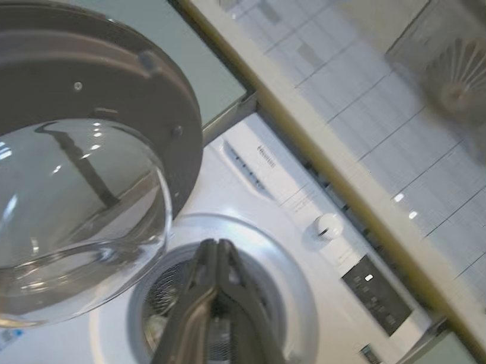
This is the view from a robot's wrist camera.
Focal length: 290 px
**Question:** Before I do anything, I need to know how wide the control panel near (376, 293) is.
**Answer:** Approximately 69 mm.

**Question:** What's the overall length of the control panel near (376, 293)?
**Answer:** Roughly 145 mm.

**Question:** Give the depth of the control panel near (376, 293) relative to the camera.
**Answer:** Somewhere near 568 mm.

